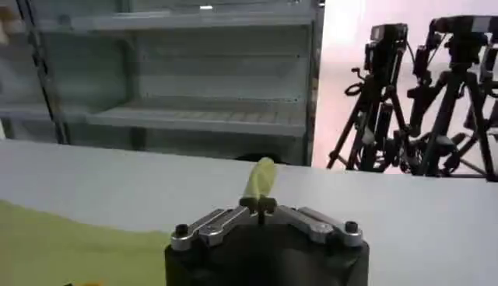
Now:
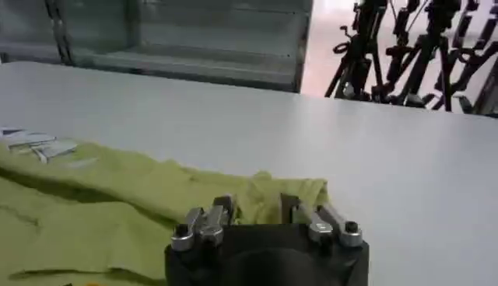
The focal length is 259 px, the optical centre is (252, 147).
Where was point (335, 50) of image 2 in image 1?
[347, 92]
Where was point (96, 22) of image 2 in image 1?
[92, 79]
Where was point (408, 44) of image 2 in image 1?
[432, 84]
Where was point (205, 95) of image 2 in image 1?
[202, 181]
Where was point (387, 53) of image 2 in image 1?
[409, 95]
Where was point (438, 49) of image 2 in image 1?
[466, 86]
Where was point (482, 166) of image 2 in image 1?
out of view
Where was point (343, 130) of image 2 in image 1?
[400, 239]
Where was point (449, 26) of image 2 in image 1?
[476, 62]
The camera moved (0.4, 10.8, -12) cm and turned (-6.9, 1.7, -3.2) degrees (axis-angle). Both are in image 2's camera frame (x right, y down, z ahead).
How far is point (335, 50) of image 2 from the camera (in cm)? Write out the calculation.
Same point in image 1: (347, 92)
Lens distortion: small
Corrected for the turn = (347, 92) rotated by (6.9, -1.7, 3.2) degrees = (345, 65)
Parallax in y = 65 - 50 = 15 px
Pixels from centre = 65 - 147 = -82 px
Depth = (focal length · move down - pixels from centre · move ahead) / parallax = (259 · 10.8 - (-82) · (-12)) / 15 = (2797.2 - 984) / 15 = 1813.2 / 15 = 120.9 cm
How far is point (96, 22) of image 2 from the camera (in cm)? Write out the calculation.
Same point in image 1: (92, 79)
Lens distortion: small
Corrected for the turn = (92, 79) rotated by (6.9, -1.7, 3.2) degrees = (79, 33)
Parallax in x = 79 - 96 = -17 px
Pixels from centre = 79 - 252 = -173 px
Depth = (focal length · move right - pixels from centre · move ahead) / parallax = (259 · 0.4 - (-173) · (-12)) / (-17) = (103.6 - 2076) / (-17) = -1972.4 / (-17) = 116.0 cm
